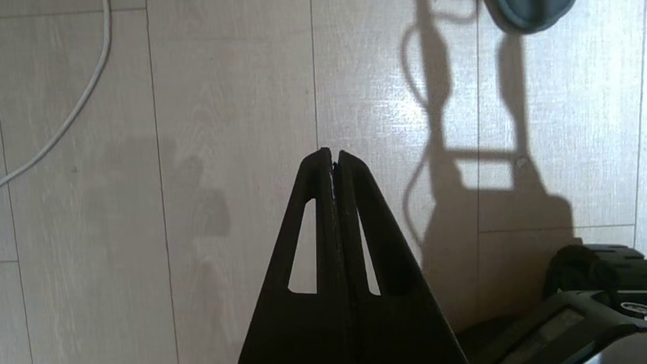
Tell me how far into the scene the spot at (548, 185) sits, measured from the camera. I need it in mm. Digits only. 549
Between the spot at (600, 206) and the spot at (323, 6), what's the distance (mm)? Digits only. 423
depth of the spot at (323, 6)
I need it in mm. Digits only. 508
